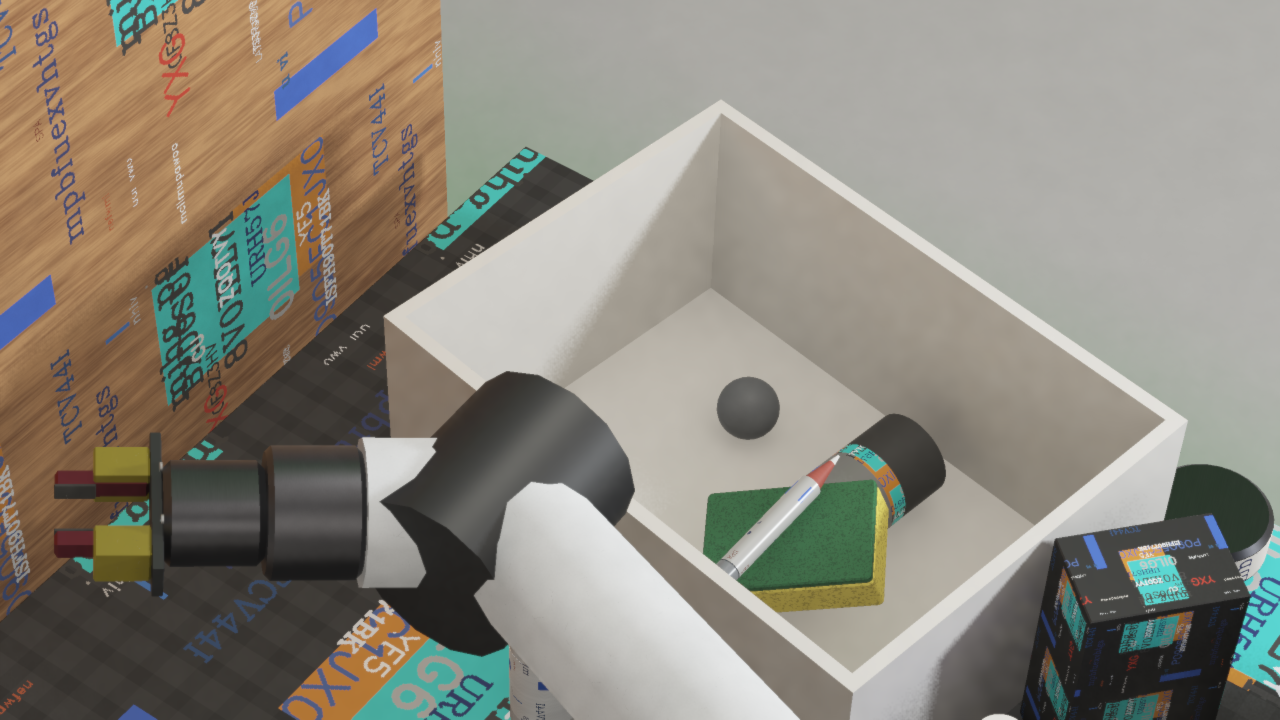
Need depth of the marker seen at x=775, y=521 from the camera. I need it in meters. Leave out the unit.
1.74
depth from camera for the ball seen at x=748, y=408
I need it in meters. Leave out the unit.
1.92
How far does the camera sit from the box seen at x=1137, y=624 in meters? Leave out the unit.
1.64
Checking: how far is point x=304, y=495 from my camera right now in meters? Leave out the unit.
1.44
Guess how far the sponge seen at x=810, y=548 is from the lens. I need it in meters. Leave out the unit.
1.75
Which of point x=918, y=637 and point x=989, y=62 is the camera farther from?
point x=989, y=62
distance from the box seen at x=1137, y=624 to the sponge seen at x=810, y=548 in meters? Leave out the unit.
0.22
What's the z-distance of point x=732, y=562 from the camera in meters? Leave out the unit.
1.72
